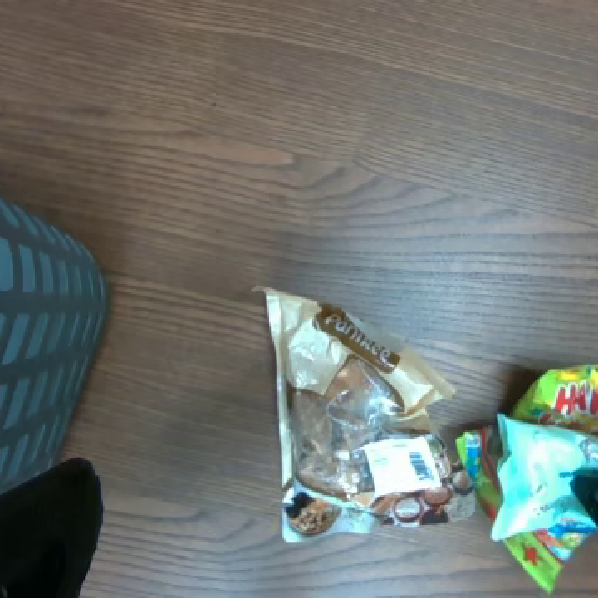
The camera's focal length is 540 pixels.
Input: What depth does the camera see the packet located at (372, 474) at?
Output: Around 392 mm.
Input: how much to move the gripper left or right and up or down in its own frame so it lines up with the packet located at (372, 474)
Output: Go 4 mm to the left and 213 mm down.
